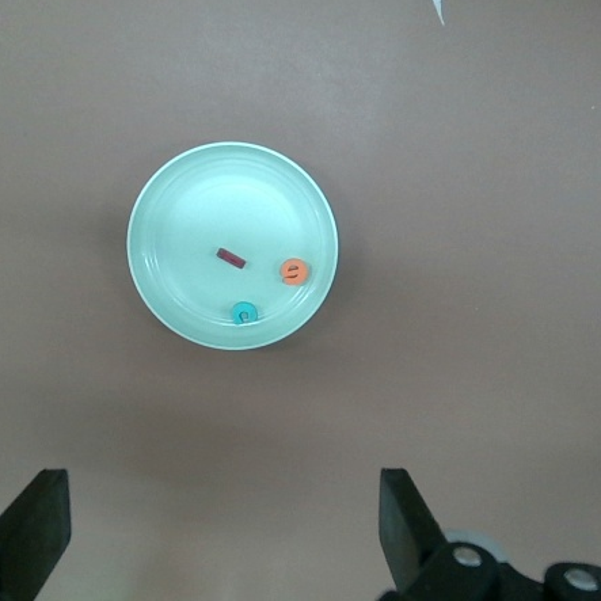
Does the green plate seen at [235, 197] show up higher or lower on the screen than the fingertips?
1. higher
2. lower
1
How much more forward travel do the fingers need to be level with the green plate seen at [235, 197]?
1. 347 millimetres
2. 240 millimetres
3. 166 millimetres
1
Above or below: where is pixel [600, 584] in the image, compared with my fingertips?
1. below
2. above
1
